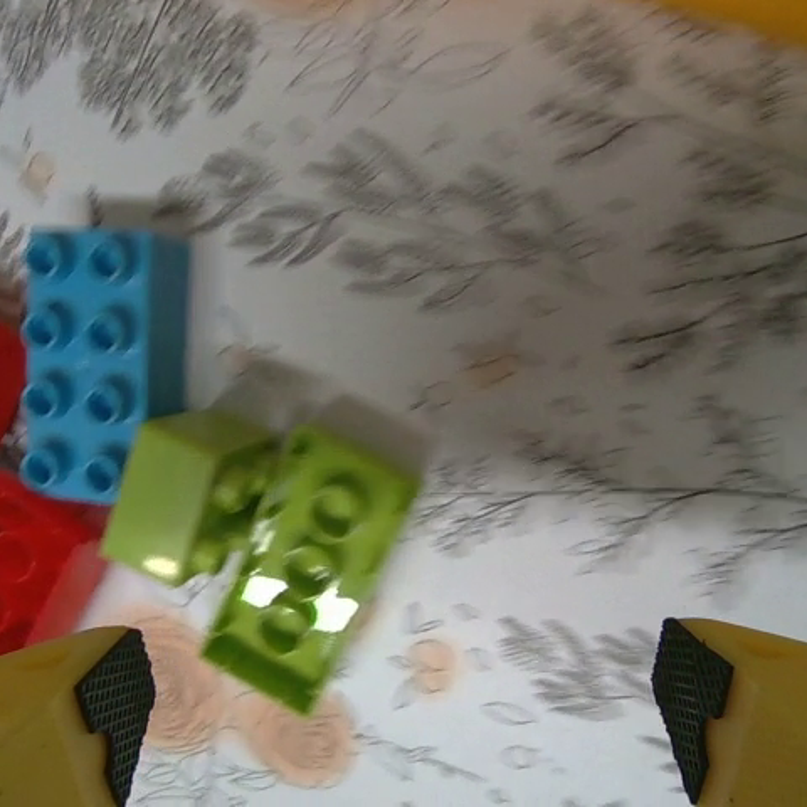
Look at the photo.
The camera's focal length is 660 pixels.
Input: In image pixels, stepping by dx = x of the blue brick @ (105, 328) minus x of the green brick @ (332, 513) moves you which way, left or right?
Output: Left.
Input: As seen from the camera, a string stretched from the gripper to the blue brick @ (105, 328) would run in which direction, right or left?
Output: Left.
